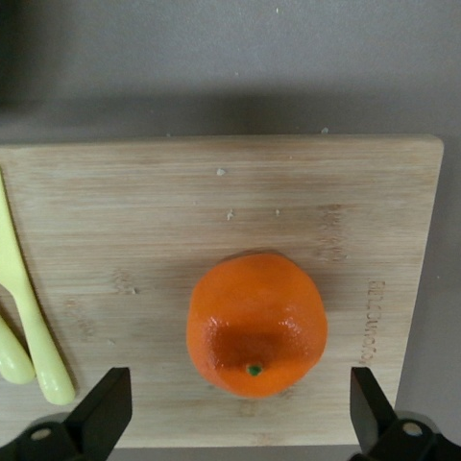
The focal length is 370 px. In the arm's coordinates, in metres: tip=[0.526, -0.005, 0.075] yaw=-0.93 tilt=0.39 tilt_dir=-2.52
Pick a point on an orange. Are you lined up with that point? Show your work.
Orange: at (256, 319)
Going straight down, the gripper lands at: (243, 358)
Error right in the image ≈ 0.007 m
Error up in the image ≈ 0.018 m
Image right, in the arm's axes = (cos(yaw), sin(yaw)) = (cos(-0.93), sin(-0.93)) = (0.598, -0.802)
Image up, in the arm's axes = (-sin(yaw), cos(yaw)) = (0.802, 0.598)
Move = error right × image right + error up × image up = 0.007 × (0.598, -0.802) + 0.018 × (0.802, 0.598) = (0.019, 0.005) m
New position = tip + move = (0.526, -0.005) + (0.019, 0.005) = (0.545, 0.000) m
Distance to move = √(0.019² + 0.005²) = 0.01965 m
Lined up (within 0.02 m)? 0.01965 < 0.02, so yes
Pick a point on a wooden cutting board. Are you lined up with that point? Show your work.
Wooden cutting board: at (122, 223)
Going straight down, the gripper lands at: (243, 358)
Error right in the image ≈ -0.068 m
Error up in the image ≈ 0.043 m
Image right, in the arm's axes = (cos(yaw), sin(yaw)) = (cos(-0.93), sin(-0.93)) = (0.598, -0.802)
Image up, in the arm's axes = (-sin(yaw), cos(yaw)) = (0.802, 0.598)
Move = error right × image right + error up × image up = -0.068 × (0.598, -0.802) + 0.043 × (0.802, 0.598) = (-0.006, 0.080) m
New position = tip + move = (0.526, -0.005) + (-0.006, 0.080) = (0.520, 0.075) m
Distance to move = √((-0.006)² + 0.080²) = 0.080 m
Lined up (within 0.02 m)? 0.080 ≥ 0.02, so no
